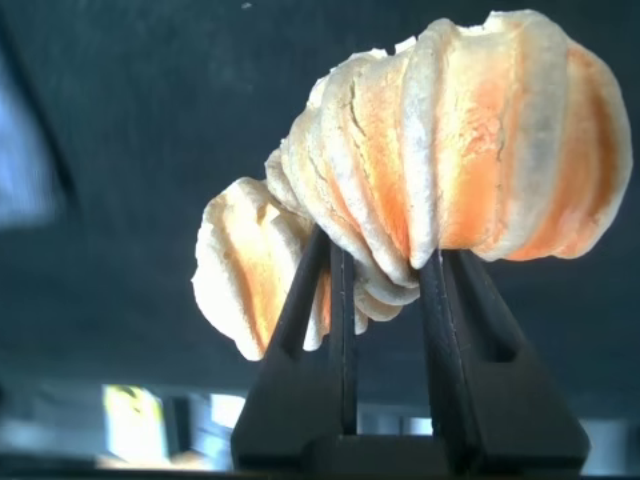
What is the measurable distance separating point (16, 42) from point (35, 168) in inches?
2.50

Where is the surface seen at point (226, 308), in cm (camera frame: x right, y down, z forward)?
(-2.5, 1.8, 11.6)

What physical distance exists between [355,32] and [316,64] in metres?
0.022

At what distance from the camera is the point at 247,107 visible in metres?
0.210

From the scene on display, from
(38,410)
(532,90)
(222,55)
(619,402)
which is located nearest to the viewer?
(532,90)

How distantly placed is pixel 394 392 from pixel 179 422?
0.230 m

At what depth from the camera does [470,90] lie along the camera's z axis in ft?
0.254

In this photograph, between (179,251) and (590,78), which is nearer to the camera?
(590,78)

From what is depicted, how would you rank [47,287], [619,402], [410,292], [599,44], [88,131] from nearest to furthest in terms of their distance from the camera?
[410,292], [599,44], [88,131], [619,402], [47,287]

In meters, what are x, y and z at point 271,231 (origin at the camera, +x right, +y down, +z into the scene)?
(-0.012, -0.002, 0.109)

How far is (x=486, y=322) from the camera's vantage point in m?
0.080

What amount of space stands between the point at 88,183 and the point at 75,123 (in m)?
0.036

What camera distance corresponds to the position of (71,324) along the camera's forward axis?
0.338 metres

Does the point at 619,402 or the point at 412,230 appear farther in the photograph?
the point at 619,402

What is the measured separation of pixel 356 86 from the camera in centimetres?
8.7

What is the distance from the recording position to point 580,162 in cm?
8.4

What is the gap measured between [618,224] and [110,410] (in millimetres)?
468

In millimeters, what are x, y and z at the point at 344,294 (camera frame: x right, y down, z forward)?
(5, 11, 91)

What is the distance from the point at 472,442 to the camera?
0.061m

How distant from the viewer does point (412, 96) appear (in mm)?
78

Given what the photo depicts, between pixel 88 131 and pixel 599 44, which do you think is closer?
pixel 599 44

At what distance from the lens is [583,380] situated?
0.875ft

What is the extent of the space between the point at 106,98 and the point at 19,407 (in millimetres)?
417
